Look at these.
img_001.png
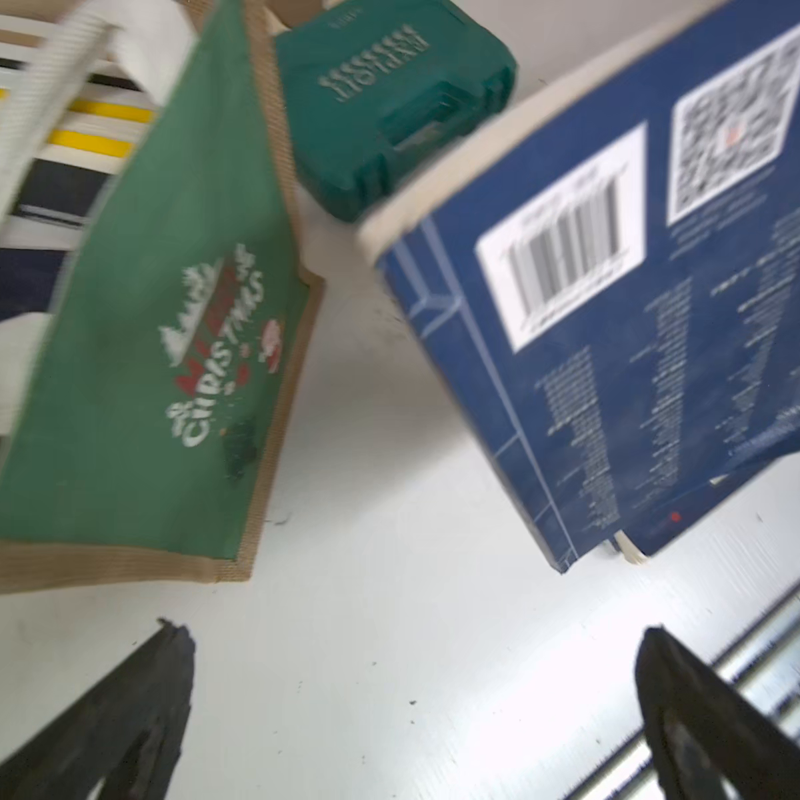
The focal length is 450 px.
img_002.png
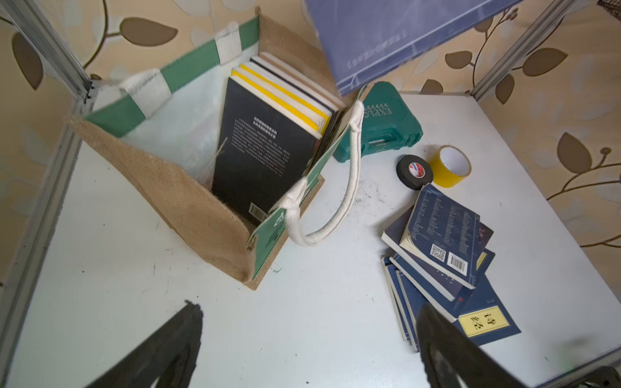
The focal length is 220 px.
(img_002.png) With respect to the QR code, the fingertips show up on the left side of the frame.
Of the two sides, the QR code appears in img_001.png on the right.
